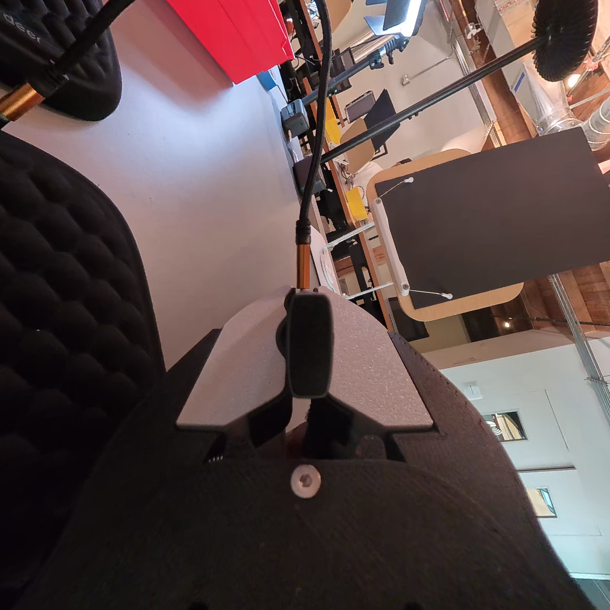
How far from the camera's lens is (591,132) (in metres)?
2.097

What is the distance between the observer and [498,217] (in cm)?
51.8

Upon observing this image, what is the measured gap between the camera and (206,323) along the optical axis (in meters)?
0.203

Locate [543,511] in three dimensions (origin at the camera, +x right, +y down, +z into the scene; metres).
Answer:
(3.516, 3.043, 3.769)

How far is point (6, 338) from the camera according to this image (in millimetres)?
87

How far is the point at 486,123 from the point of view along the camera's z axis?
4120mm

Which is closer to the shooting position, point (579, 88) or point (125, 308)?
point (125, 308)

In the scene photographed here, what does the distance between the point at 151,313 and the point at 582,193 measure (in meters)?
0.776

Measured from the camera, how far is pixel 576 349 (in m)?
3.672

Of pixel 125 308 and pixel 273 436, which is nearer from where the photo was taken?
pixel 273 436

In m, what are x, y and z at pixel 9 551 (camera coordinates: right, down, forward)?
(-0.087, 0.073, 0.076)

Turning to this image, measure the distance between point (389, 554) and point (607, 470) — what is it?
5.838 m

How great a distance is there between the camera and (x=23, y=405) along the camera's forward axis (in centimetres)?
8.7

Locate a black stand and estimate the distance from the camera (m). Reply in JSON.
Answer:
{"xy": [360, 67], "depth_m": 0.801}

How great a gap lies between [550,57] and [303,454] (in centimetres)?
211.2

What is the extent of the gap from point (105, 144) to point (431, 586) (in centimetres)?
24.4

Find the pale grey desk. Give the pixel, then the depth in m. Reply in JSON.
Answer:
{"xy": [211, 185], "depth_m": 0.268}

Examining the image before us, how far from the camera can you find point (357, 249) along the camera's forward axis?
1834 millimetres

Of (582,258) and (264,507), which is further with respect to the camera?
(582,258)
